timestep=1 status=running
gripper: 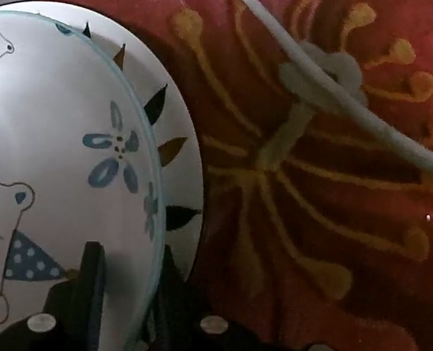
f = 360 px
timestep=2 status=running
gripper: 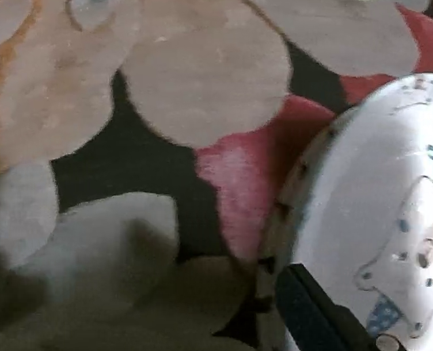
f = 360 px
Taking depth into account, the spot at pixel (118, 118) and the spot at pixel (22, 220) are 9.0 cm apart.
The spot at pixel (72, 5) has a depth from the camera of 23.1 cm.
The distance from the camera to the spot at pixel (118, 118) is 21.2 cm.
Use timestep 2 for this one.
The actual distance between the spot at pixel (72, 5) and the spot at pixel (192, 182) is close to 16.4 cm.
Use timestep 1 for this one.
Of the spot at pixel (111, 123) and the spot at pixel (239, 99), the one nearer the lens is the spot at pixel (111, 123).
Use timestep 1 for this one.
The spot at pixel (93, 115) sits 13.0 cm from the camera.
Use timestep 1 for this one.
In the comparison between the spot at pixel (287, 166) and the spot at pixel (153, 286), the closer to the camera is the spot at pixel (153, 286).
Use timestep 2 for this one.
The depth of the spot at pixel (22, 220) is 19.7 cm.
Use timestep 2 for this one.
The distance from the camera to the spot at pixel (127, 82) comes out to 21.7 cm.
